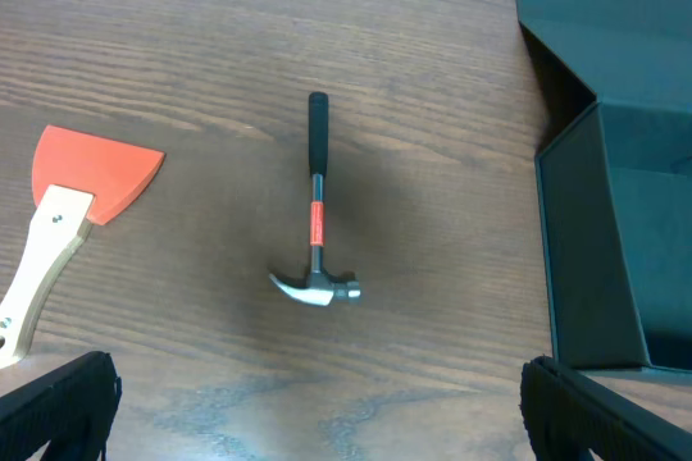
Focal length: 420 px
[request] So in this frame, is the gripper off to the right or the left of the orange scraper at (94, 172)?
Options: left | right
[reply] right
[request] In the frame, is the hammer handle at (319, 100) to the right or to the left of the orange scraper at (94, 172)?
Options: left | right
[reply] right
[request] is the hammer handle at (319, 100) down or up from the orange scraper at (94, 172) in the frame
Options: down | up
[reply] up
